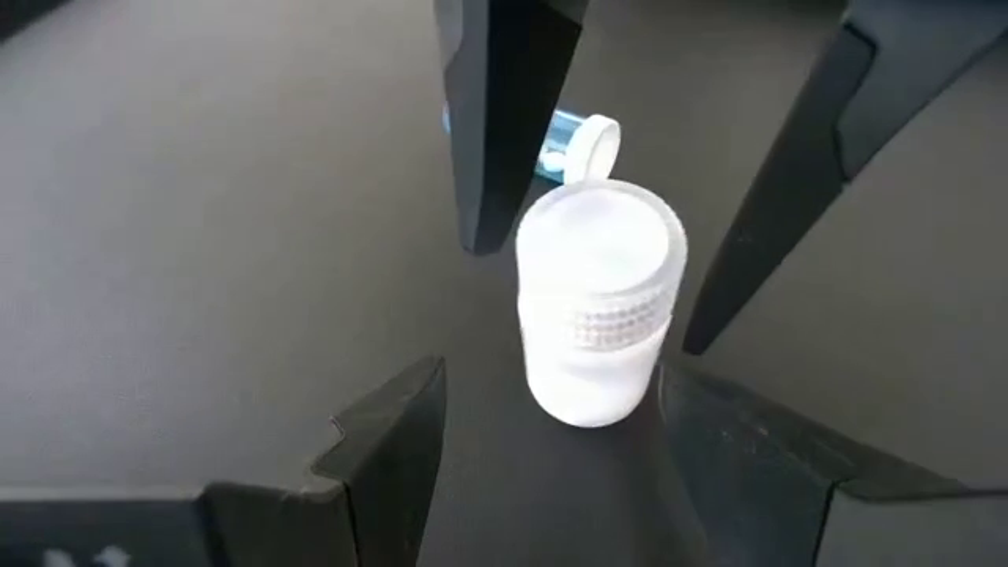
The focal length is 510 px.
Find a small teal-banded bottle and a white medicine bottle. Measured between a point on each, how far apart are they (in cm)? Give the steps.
Small teal-banded bottle: at (575, 145), depth ~ 16.6 cm
White medicine bottle: at (599, 300), depth ~ 8.6 cm
Gap across the image ~ 4.9 cm
Depth gap = 16.6 - 8.6 = 8.0 cm
Straight-line distance = sqrt(gap across the image**2 + depth gap**2) = sqrt(4.9**2 + 8.0**2) = 9.4 cm
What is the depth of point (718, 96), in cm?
20.7
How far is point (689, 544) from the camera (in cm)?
11.9
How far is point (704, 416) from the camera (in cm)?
8.5
